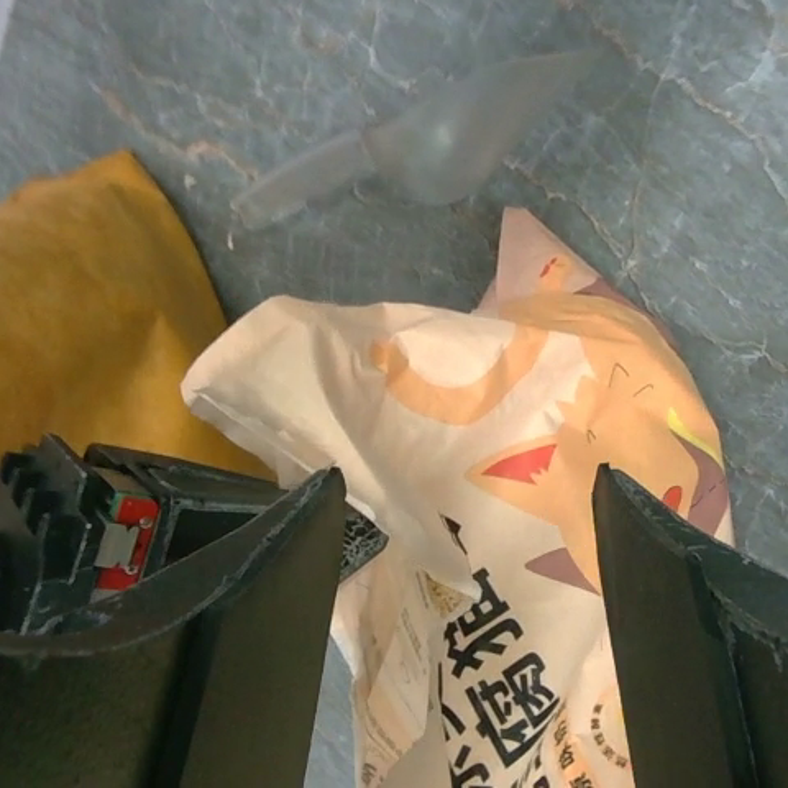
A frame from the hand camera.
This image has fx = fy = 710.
(1) The gripper tips — how far from the translucent scoop @ (x=439, y=148), in millimetres?
Solution: 250mm
